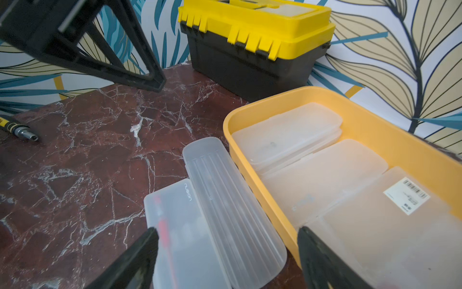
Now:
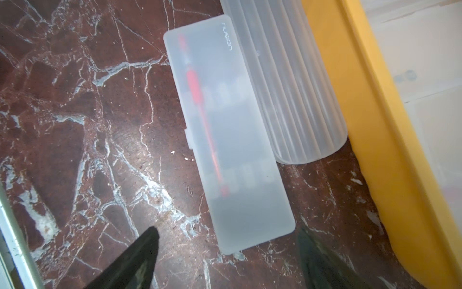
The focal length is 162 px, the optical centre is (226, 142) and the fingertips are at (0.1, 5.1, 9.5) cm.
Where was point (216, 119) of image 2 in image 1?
[180, 257]
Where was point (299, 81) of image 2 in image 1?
[242, 213]
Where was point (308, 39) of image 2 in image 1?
[243, 183]
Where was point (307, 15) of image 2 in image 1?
[238, 168]
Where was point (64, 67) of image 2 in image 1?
[59, 233]
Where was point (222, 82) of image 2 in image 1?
[186, 224]
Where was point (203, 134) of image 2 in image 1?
[169, 275]
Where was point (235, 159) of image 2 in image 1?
out of view
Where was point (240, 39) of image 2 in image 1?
[197, 190]
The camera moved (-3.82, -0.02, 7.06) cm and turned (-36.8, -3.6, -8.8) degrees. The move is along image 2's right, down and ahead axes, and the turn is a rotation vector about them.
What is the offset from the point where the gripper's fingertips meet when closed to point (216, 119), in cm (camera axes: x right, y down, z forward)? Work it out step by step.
Match in image 1: (180, 257)
Lens distortion: small
Without the rotation = (180, 257) rotated by (36.8, 3.6, 8.8) degrees = (191, 132)
Shift in x = 191 − 216 = -25 px
Pixels from centre = 191 − 226 = -35 px
Depth = (focal length × move right − pixels from centre × move ahead) / shift = (162 × (-3.82) − (-35) × 7.06) / (-25) = (-618.84 − (-247.1)) / (-25) = -371.74 / (-25) = 14.9 cm
Right of the camera = (x − centre x) × depth / focal length = (216 − 226) × 14.9 / 162 = -0.9 cm
Down from the camera = (y − centre y) × depth / focal length = (119 − 142) × 14.9 / 162 = -2.1 cm
From the fingertips = (right, down, depth) − fingertips = (-0.9, -2.1, 14.9) − (0.1, 5.1, 9.5) = (-1.0, -7.2, 5.4) cm
Would closing now pinch that exact spot? no
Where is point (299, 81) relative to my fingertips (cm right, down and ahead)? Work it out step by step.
Match in image 1: (242, 213)
Lens distortion: small
Without the rotation = (242, 213) rotated by (36.8, 3.6, 8.8) degrees = (249, 107)
Shift in x = 249 − 299 = -50 px
Pixels from centre = 249 − 226 = 23 px
Depth = (focal length × move right − pixels from centre × move ahead) / shift = (162 × (-3.82) − 23 × 7.06) / (-50) = (-618.84 − 162.38) / (-50) = -781.22 / (-50) = 15.6 cm
Right of the camera ≈ 7.0 cm
Down from the camera ≈ -5.5 cm
From the fingertips = (right, down, depth) − fingertips = (7.0, -5.5, 15.6) − (0.1, 5.1, 9.5) = (6.9, -10.6, 6.1) cm
Would closing now pinch that exact spot? no
